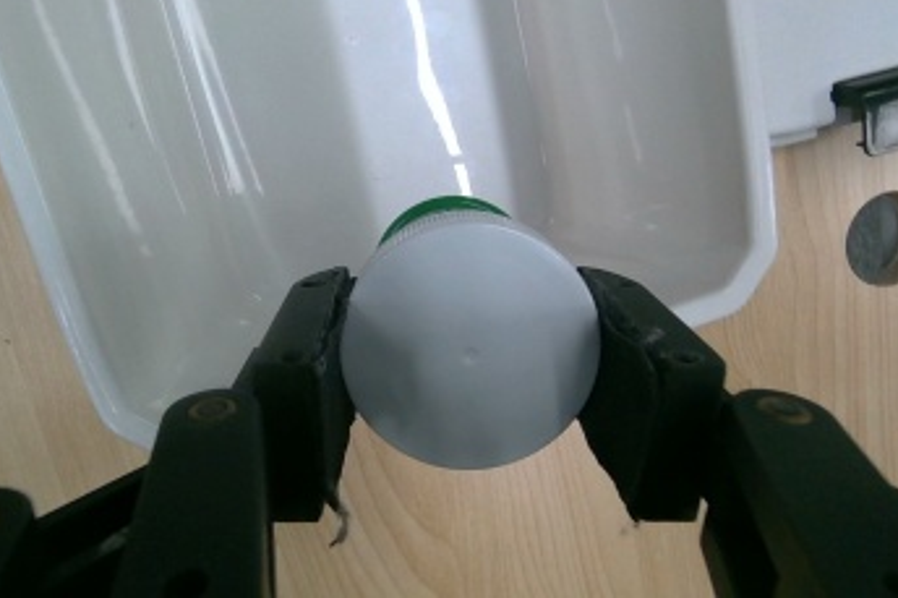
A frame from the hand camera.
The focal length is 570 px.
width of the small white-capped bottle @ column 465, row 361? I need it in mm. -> 40 millimetres
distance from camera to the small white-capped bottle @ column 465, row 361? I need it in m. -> 0.087 metres
